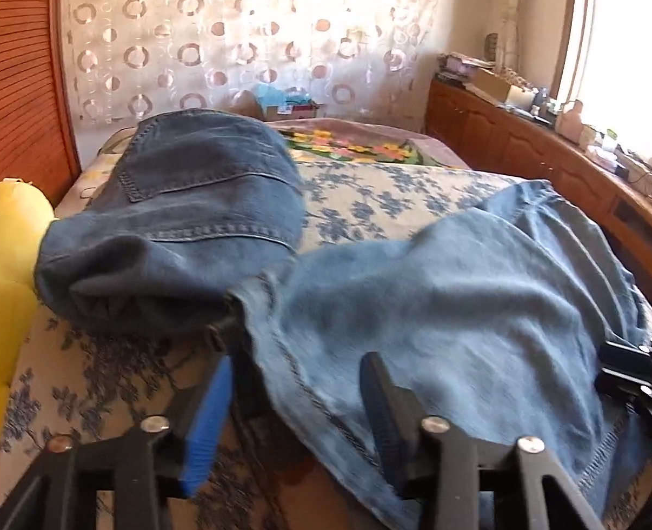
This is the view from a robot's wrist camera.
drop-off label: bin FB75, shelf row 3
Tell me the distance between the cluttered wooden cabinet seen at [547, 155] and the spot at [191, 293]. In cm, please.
Straight-line distance, the cluttered wooden cabinet seen at [547, 155] to the spot at [191, 293]: 170.7 centimetres.
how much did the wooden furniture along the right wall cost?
can't tell from the photo
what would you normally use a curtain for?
it's normally used to cover a window or opening for privacy or to block light.
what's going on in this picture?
robot grippers are reaching toward rumpled denim clothing lying on a bed with a floral cover, in a room with a curtain and a long wooden cabinet.
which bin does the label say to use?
bin FB75
